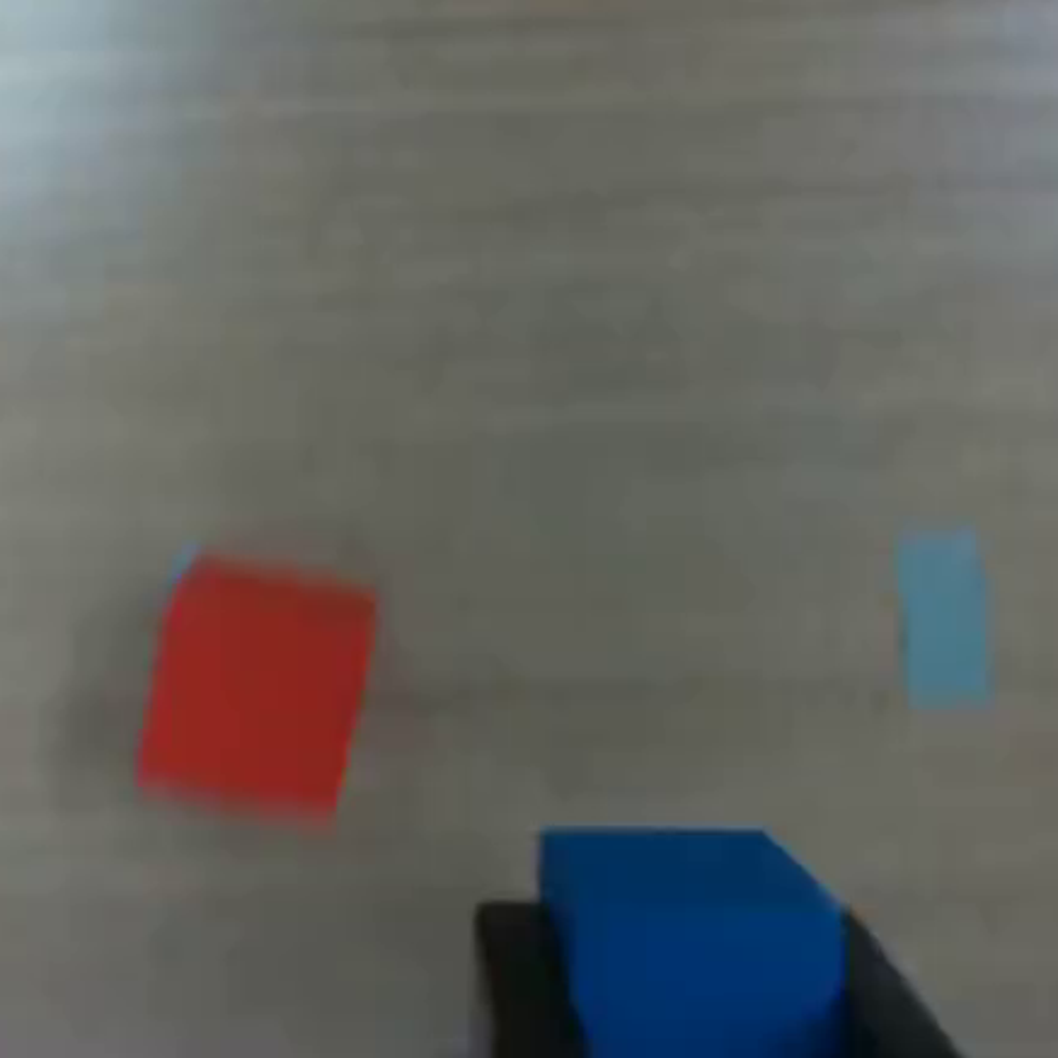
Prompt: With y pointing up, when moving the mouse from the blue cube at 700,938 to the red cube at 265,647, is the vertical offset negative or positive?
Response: Positive

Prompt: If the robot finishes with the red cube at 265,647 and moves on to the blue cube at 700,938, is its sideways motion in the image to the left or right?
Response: Right

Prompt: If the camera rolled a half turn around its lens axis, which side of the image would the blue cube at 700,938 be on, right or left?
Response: Left

